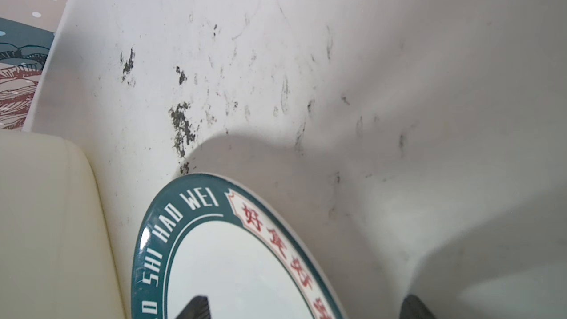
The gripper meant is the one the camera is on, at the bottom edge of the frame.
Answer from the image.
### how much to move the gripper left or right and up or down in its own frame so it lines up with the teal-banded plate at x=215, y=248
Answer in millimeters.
left: 45 mm, then down: 31 mm

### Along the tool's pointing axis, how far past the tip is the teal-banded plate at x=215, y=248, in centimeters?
5.5 cm

